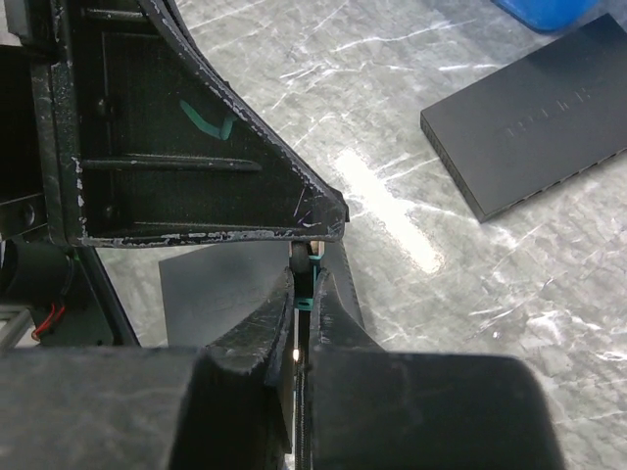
How much farther than the spot at 130,29 is the spot at 451,125 from the camera?
[A] 4 inches [B] 8 inches
Answer: [B]
I want to know how far the spot at 456,111 is from the camera.
[A] 12 inches [B] 8 inches
Answer: [A]
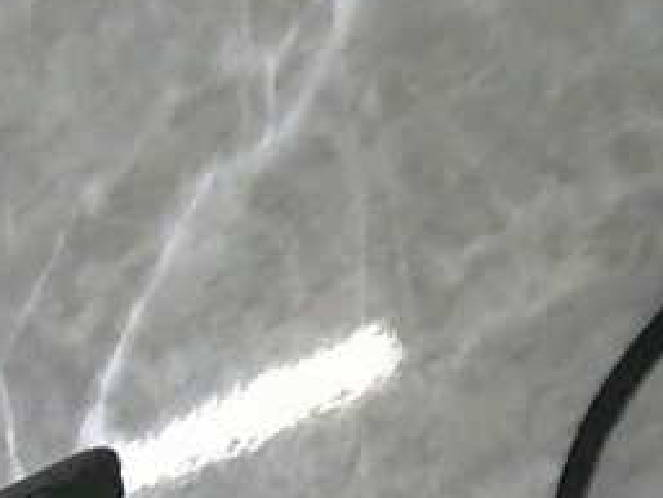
I want to know how far the spot at 171,125 is from the camera.
[A] 21 inches [B] 11 inches
Answer: [B]
